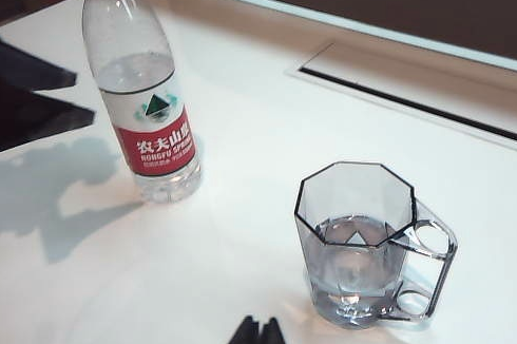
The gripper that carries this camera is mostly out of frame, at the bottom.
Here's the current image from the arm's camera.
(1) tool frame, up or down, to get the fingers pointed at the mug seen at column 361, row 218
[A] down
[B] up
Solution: A
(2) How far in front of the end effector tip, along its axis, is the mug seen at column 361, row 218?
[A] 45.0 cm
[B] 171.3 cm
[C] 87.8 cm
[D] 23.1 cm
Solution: D
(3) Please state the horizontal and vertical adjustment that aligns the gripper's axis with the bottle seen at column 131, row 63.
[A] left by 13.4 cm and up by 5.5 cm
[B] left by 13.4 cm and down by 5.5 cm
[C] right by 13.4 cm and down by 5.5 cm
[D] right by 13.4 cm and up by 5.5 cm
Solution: B
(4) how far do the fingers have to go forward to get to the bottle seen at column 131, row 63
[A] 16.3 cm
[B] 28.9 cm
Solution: B
